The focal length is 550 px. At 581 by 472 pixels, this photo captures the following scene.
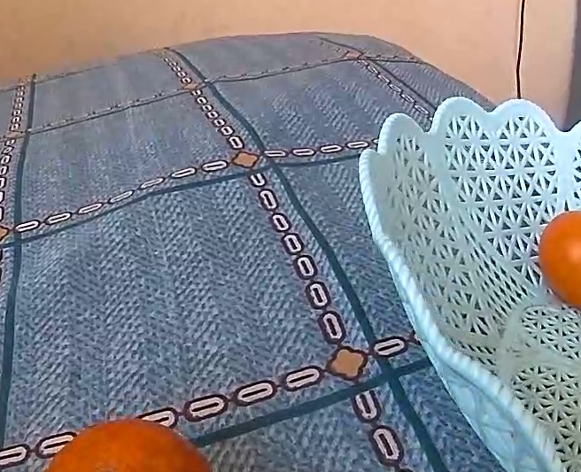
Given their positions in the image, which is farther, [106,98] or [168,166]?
[106,98]

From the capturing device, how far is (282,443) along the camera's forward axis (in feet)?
0.48

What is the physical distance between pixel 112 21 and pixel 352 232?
3.067 ft

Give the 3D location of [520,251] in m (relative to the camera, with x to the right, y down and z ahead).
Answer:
(0.093, 0.001, 0.206)

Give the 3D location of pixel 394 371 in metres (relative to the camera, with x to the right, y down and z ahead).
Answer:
(0.034, 0.041, 0.168)

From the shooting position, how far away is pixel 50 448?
0.14 meters

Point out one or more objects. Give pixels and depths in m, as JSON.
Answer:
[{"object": "light blue lattice basket", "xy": [468, 277], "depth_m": 0.186}]

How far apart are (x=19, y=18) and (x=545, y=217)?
1016 mm

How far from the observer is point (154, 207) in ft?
0.78

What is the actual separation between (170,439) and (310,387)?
2.71 inches

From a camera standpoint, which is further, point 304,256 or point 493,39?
point 493,39

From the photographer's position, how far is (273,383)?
16.5cm

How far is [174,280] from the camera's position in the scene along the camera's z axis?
20.3 cm

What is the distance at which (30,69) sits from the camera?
97.4 cm

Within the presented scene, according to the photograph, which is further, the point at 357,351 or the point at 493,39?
the point at 493,39

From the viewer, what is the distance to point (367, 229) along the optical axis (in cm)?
23.0

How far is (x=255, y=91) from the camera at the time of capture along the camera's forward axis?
0.34m

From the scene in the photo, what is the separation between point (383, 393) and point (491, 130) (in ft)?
0.38
